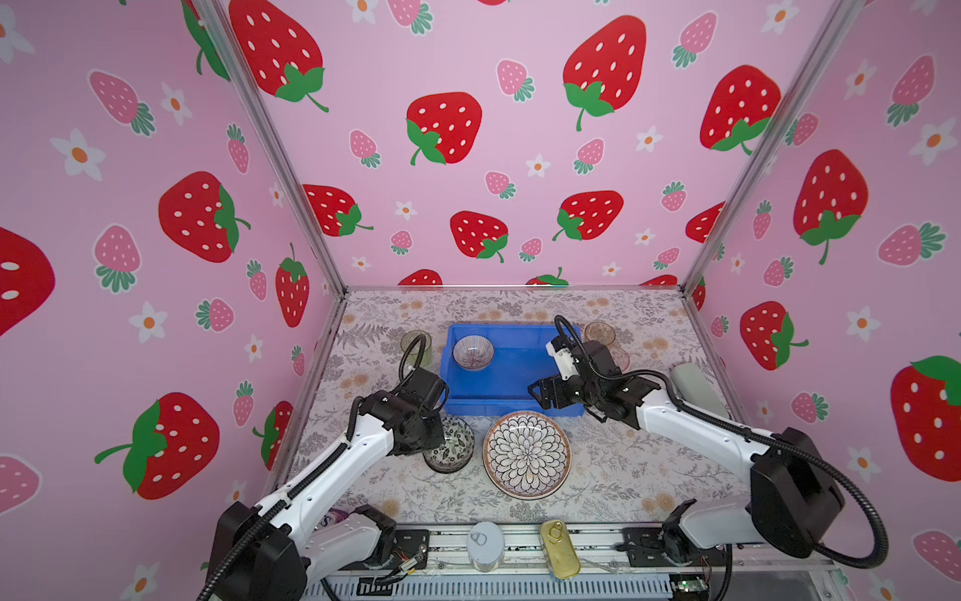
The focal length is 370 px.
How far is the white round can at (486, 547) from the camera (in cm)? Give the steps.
Physical span ≈ 7.2 cm
Endpoints: (468, 547), (505, 547)
Apparent span = 505 - 468 = 37 px
Distance from the camera = focal length * physical span / apparent span = 370 * 7.2 / 37 = 72.0 cm
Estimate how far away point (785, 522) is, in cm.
43.0
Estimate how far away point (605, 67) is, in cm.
78.9
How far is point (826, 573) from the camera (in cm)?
73.1
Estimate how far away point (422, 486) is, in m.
0.841
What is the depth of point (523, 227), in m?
1.107
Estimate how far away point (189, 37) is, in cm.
67.0
